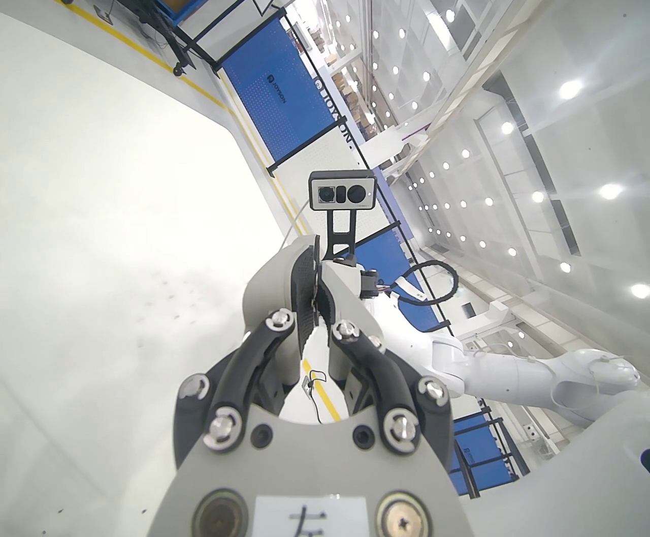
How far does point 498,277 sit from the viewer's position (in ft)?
19.312

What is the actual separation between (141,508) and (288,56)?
3622mm

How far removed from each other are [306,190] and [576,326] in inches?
219.46

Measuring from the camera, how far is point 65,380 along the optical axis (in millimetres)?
164

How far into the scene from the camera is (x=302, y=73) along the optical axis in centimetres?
270.8

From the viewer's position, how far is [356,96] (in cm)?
642.2

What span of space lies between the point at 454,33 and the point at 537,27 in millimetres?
1548

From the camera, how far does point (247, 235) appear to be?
1.664 ft

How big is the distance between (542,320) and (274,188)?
19.034 feet

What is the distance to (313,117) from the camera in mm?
2849

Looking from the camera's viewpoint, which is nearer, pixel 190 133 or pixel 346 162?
pixel 190 133

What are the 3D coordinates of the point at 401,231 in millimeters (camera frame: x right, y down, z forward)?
(1077, -466, 3039)

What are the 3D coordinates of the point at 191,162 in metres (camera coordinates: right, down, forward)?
(-0.219, -0.187, 0.420)

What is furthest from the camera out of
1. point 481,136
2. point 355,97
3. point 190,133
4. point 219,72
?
point 355,97

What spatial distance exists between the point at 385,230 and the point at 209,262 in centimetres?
288.9

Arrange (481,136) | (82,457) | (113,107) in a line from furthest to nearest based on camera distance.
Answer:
1. (481,136)
2. (113,107)
3. (82,457)

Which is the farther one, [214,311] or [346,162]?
[346,162]

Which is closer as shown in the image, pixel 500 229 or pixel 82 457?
pixel 82 457

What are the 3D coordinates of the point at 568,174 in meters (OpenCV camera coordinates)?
(3.708, -1.378, 3.270)

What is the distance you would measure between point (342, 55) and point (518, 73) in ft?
14.860

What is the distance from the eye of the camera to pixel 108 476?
0.162 meters

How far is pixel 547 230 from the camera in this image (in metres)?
4.079

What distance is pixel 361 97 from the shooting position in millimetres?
6430
